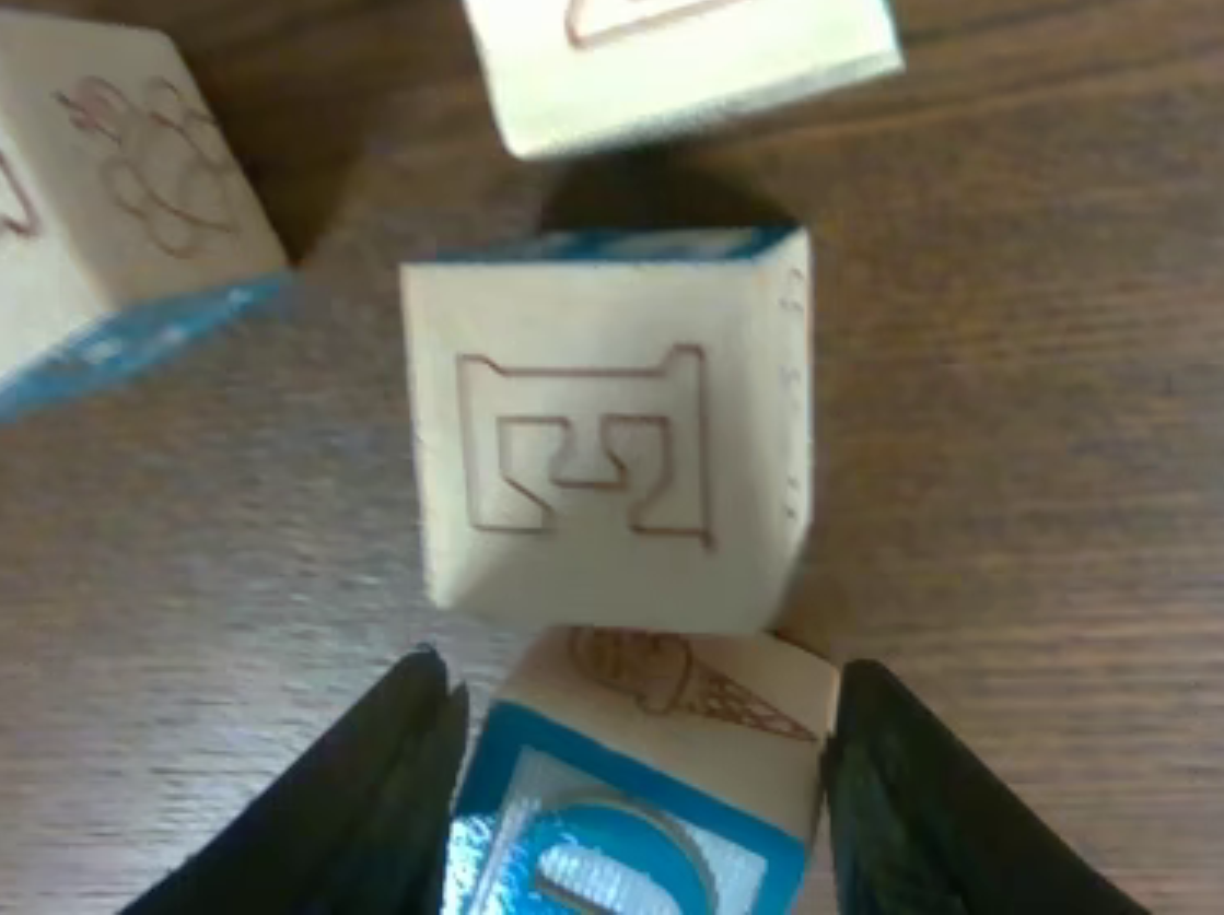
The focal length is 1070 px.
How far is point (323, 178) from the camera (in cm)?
12.2
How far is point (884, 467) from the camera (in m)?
0.11
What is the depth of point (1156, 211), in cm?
10.0
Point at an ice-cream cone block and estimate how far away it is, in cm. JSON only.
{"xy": [641, 785], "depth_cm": 8.8}
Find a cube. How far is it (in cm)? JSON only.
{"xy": [24, 208], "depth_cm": 9.5}
